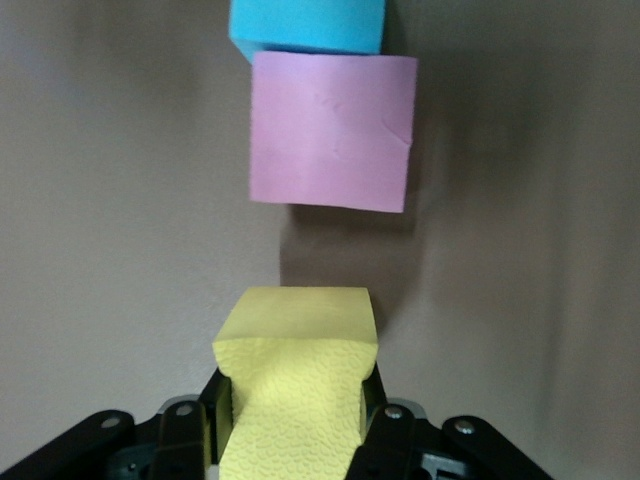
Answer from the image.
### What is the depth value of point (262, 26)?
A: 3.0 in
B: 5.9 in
B: 5.9 in

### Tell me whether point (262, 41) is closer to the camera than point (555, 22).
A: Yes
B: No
A: Yes

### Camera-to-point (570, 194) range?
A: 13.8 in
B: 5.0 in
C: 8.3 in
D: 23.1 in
C: 8.3 in

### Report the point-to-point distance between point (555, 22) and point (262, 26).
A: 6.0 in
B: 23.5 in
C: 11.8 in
A: 6.0 in

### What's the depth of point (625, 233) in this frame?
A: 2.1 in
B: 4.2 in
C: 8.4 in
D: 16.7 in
C: 8.4 in

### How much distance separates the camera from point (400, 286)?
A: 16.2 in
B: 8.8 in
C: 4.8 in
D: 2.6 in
B: 8.8 in

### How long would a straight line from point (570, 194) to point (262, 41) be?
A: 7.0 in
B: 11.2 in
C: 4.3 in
A: 7.0 in

